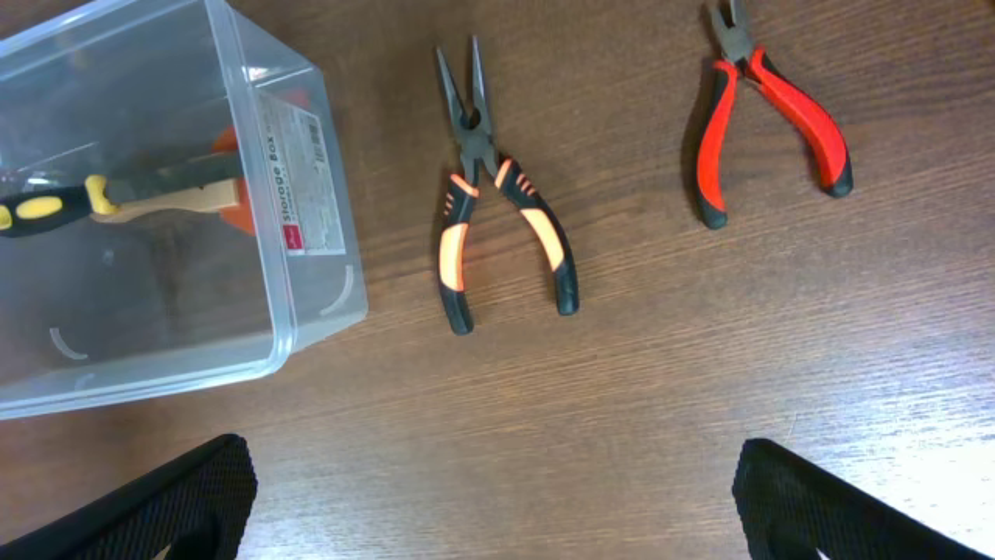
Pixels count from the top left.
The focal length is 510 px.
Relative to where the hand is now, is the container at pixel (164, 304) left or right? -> Left.
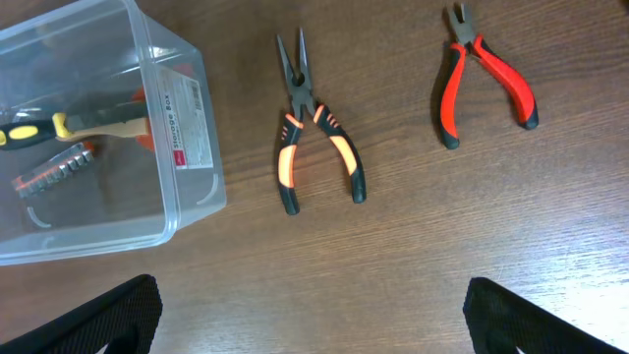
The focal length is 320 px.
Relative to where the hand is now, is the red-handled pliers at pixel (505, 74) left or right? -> Right.
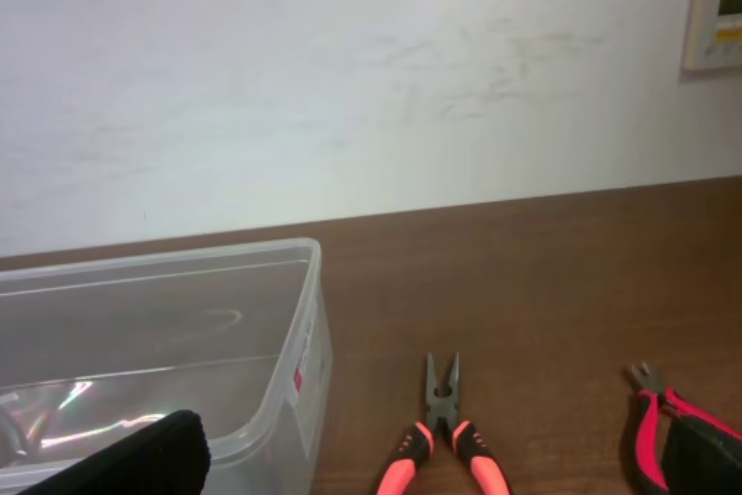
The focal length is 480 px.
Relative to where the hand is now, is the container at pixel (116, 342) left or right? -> Left.
